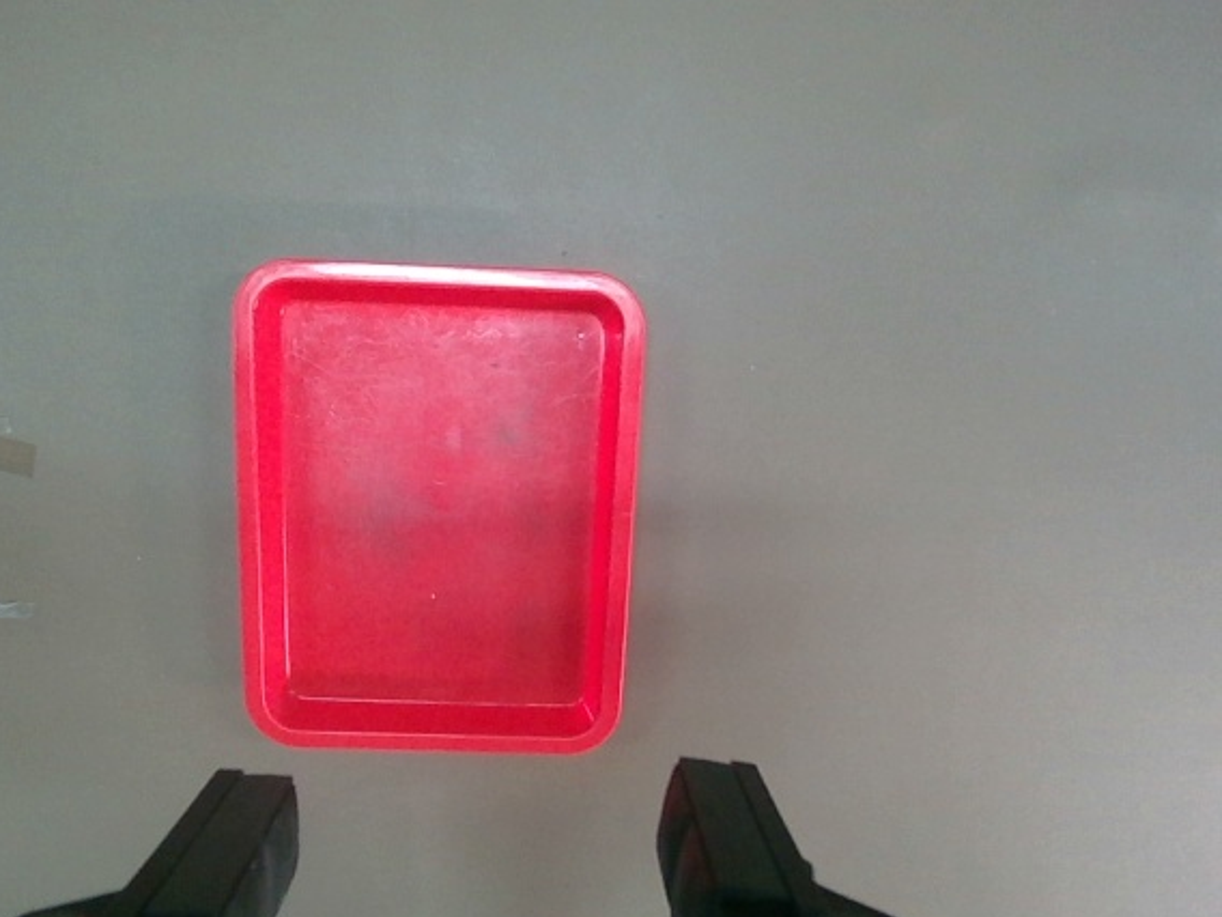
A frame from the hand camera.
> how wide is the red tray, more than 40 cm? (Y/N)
N
